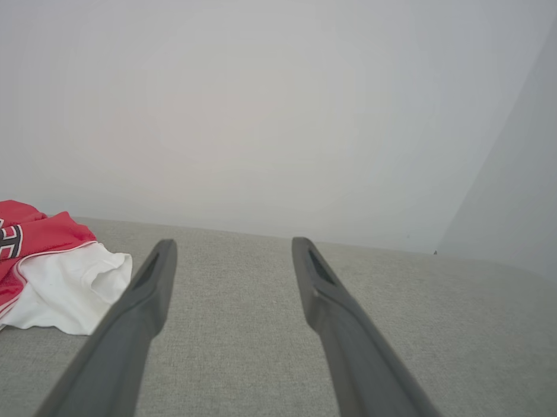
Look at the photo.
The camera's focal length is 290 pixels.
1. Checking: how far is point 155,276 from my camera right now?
8.3 cm
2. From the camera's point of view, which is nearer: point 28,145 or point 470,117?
point 28,145
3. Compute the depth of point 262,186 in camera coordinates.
62.2 cm
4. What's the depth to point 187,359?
23.8 cm
